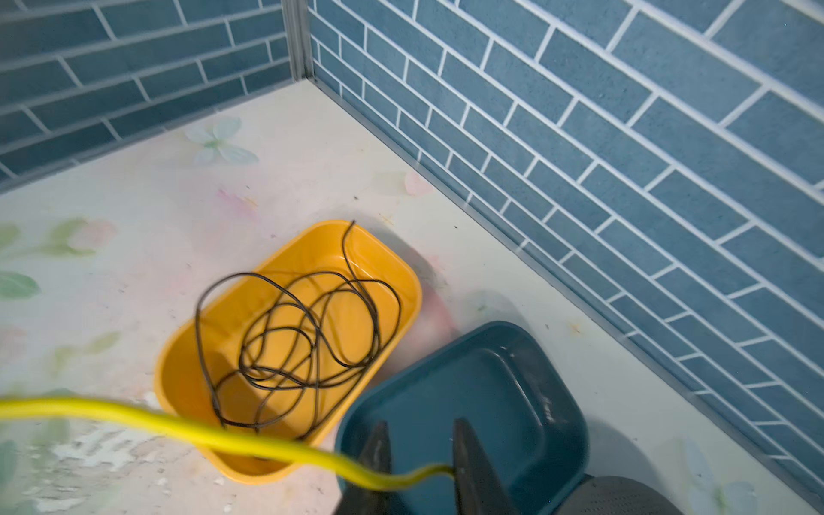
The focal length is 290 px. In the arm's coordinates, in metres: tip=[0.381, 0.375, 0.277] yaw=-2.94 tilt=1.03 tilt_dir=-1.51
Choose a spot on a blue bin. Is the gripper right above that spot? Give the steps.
Blue bin: at (557, 401)
Going straight down, the gripper lands at: (362, 453)
Error right in the image ≈ 0.217 m
Error up in the image ≈ 0.046 m
Image right, in the arm's axes = (cos(yaw), sin(yaw)) = (cos(-2.94), sin(-2.94)) = (-0.980, -0.200)
Image up, in the arm's axes = (-sin(yaw), cos(yaw)) = (0.200, -0.980)
Move = error right · image right + error up · image up = 0.217 · (-0.980, -0.200) + 0.046 · (0.200, -0.980) = (-0.203, -0.088) m
New position = tip + move = (0.381, 0.375) + (-0.203, -0.088) = (0.178, 0.287) m
Distance to move = √((-0.203)² + (-0.088)²) = 0.221 m
Lined up (within 0.02 m)? 0.221 ≥ 0.02, so no
